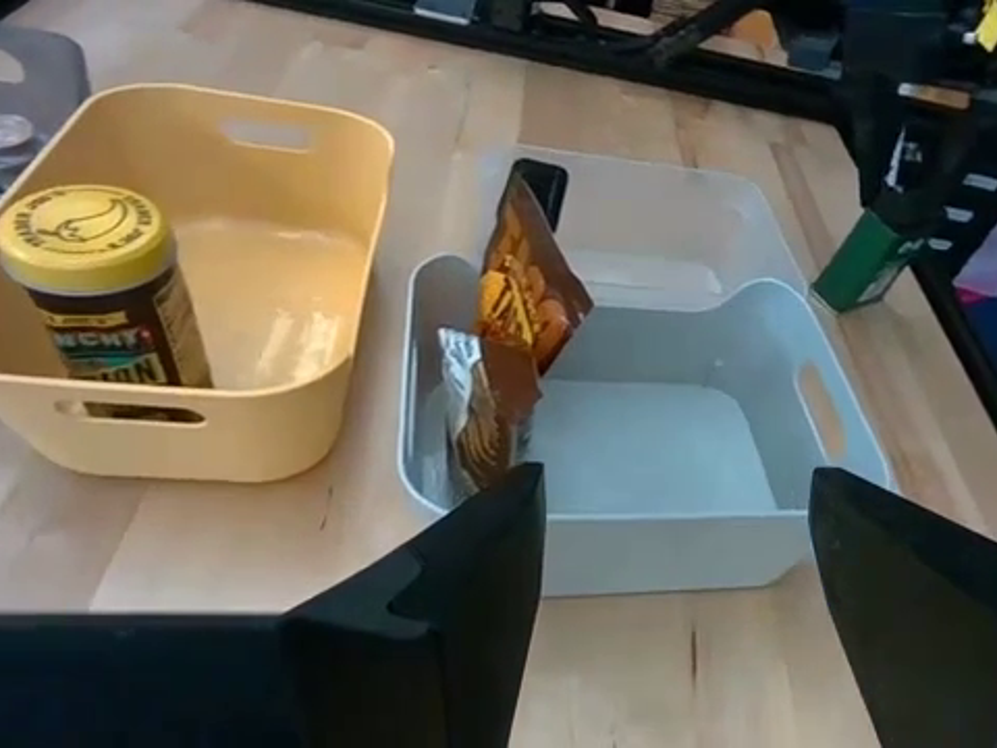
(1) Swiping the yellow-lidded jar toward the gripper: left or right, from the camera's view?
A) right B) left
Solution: A) right
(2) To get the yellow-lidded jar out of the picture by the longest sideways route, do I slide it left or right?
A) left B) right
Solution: B) right
